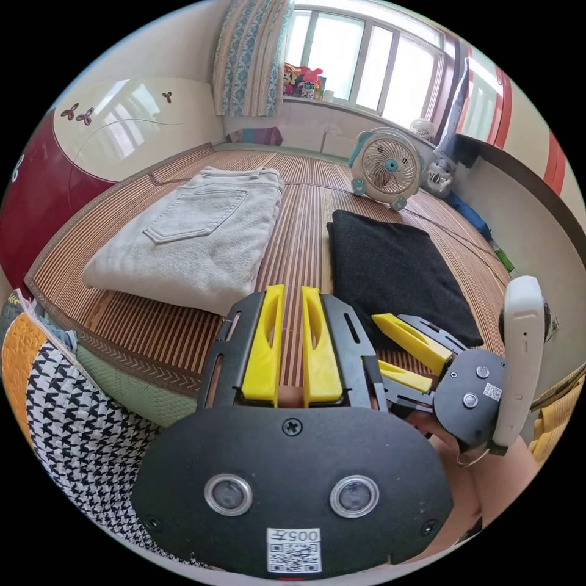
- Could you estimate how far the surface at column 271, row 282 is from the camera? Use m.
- 0.314 m.
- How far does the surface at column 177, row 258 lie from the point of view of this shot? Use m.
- 0.187 m.
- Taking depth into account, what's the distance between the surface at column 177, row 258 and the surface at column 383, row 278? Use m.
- 0.382 m.
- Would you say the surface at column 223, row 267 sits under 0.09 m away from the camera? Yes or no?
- No.
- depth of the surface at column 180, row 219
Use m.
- 0.235 m.
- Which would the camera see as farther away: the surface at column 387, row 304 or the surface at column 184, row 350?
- The surface at column 387, row 304.
